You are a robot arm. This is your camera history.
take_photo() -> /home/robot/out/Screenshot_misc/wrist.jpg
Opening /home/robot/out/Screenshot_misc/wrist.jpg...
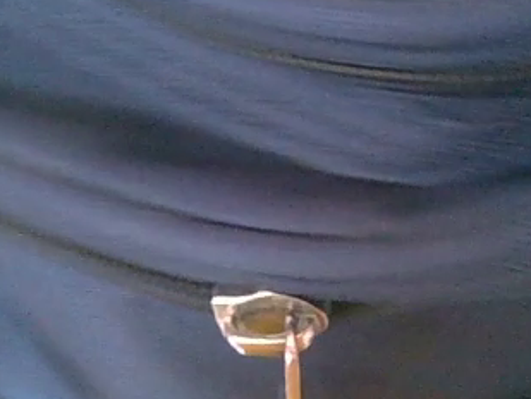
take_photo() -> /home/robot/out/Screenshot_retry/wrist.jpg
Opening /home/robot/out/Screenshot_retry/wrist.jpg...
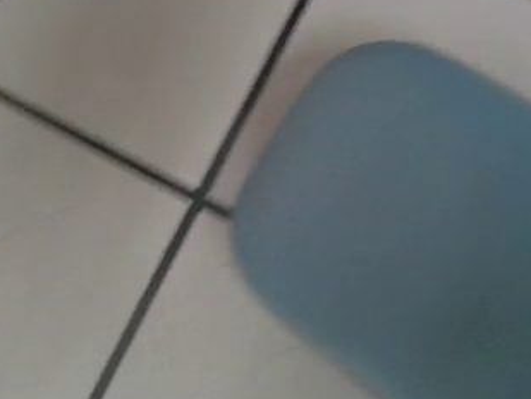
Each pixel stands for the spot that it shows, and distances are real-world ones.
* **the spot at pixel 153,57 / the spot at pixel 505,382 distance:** 139 millimetres
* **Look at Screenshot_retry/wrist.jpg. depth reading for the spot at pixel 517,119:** 144 millimetres
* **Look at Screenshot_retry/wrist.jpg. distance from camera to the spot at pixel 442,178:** 144 millimetres
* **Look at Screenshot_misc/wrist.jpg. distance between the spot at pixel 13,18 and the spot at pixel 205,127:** 40 millimetres
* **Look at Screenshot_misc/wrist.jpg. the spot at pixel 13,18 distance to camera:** 117 millimetres
